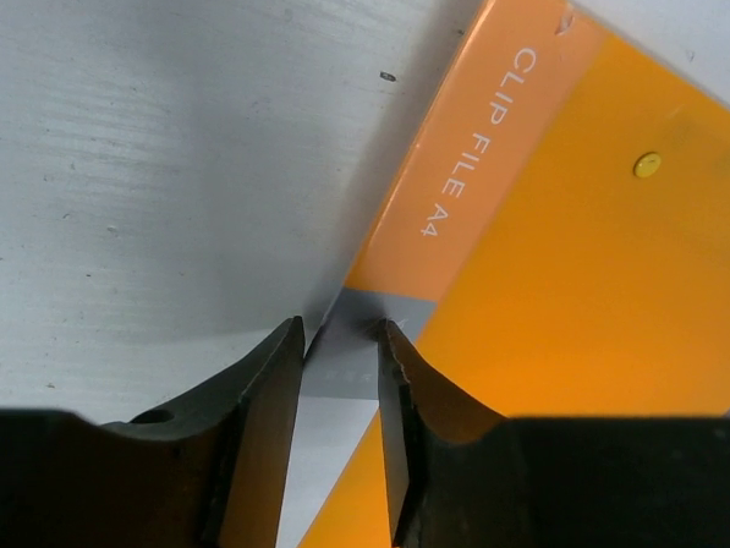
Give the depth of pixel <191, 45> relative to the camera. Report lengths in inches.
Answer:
4.2in
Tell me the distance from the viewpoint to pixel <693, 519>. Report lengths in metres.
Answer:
0.030m
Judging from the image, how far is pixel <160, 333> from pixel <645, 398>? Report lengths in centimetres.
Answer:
20.8cm
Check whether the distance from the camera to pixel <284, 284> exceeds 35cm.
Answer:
no
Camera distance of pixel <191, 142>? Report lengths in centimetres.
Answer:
11.7cm
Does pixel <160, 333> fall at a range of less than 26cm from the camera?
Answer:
yes
